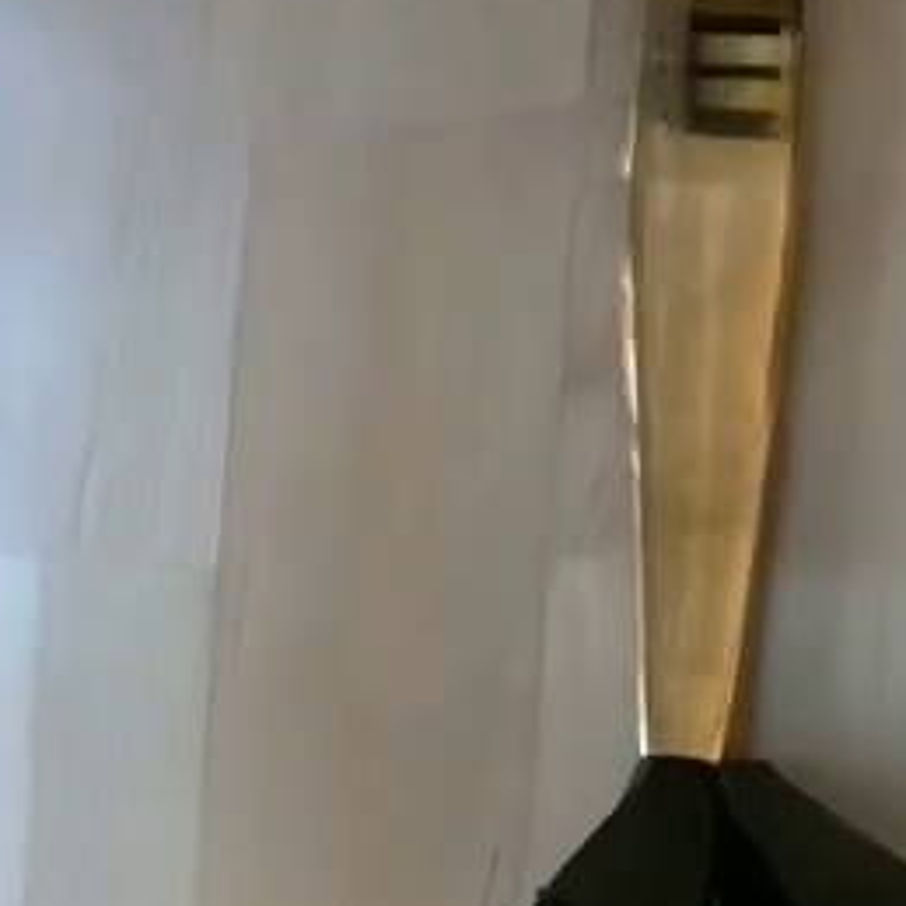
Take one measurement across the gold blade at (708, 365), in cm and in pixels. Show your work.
Real size ~ 1.6 cm
Edge pixels: (632, 364), (786, 368)
Apparent size = sqrt((786 - 632)**2 + (368 - 364)**2) = 154 px
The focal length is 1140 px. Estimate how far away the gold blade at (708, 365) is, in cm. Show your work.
Depth = focal length * real size / apparent size = 1140 * 1.6 / 154 = 11.8 cm
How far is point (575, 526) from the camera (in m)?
0.129
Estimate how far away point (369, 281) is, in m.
0.143
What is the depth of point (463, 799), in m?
0.135
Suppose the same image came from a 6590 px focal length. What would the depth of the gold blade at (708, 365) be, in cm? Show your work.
Depth = focal length * real size / apparent size = 6590 * 1.6 / 154 = 68.5 cm
